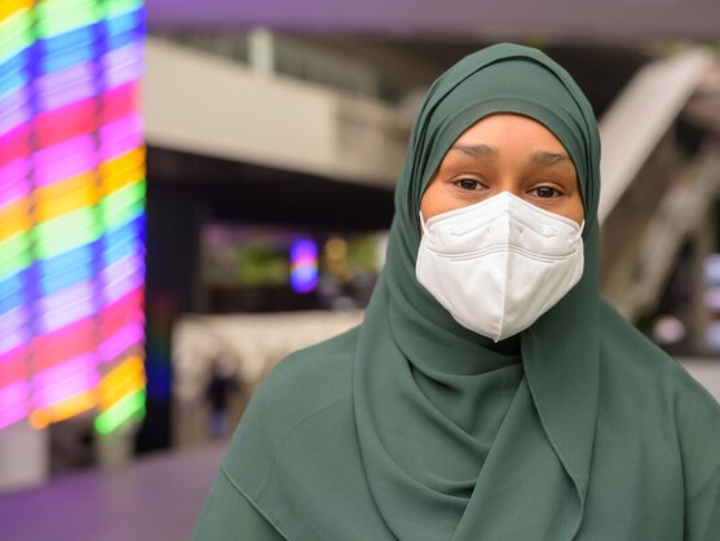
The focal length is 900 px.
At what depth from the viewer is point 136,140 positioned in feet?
16.0

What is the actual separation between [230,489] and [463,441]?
1.03 feet

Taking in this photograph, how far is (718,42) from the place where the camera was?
17.8 ft

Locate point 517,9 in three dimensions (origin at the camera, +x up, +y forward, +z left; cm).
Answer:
(142, 491, -86)

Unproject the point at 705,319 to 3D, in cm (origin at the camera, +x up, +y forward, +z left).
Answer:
(-90, 1680, -642)

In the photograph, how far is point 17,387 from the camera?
4.43 m

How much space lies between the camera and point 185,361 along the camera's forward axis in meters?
6.97

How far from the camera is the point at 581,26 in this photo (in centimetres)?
502

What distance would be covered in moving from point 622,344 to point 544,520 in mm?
308

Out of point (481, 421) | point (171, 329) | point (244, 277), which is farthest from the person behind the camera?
point (244, 277)

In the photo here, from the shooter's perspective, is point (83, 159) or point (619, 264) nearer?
point (83, 159)

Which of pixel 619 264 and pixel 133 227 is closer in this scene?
pixel 133 227

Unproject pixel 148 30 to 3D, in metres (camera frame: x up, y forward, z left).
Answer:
(1.32, 4.97, 1.16)

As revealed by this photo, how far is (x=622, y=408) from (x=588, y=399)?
0.05 m

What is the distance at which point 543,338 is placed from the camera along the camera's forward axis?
1173mm

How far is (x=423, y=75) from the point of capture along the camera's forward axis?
15.0 metres

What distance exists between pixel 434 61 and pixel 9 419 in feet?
39.0

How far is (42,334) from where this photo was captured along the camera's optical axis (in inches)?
176

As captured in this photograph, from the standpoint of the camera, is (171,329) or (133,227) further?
(171,329)

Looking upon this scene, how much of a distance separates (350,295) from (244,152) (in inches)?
395

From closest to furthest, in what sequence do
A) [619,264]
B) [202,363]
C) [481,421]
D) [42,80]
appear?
[481,421] < [42,80] < [202,363] < [619,264]

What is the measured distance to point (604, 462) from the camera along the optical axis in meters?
1.10

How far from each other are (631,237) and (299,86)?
13.5ft
